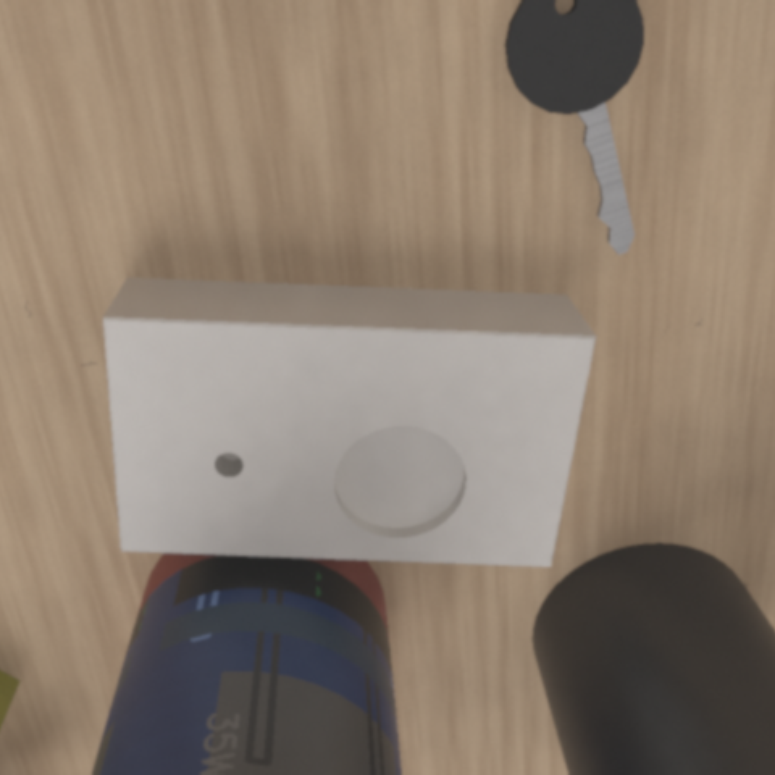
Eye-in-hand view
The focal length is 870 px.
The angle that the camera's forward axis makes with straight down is 27 degrees.
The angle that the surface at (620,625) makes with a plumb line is 0 degrees.
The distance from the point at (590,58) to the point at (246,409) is 9.4 centimetres.
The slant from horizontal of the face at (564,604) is 89 degrees.
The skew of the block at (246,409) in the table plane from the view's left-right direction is 4 degrees.
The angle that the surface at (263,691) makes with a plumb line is 0 degrees.
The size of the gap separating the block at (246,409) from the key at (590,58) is 1.3 centimetres.
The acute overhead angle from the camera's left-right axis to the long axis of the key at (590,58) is 80 degrees.
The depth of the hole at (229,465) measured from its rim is 0.7 centimetres.
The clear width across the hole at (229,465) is 0.6 centimetres.
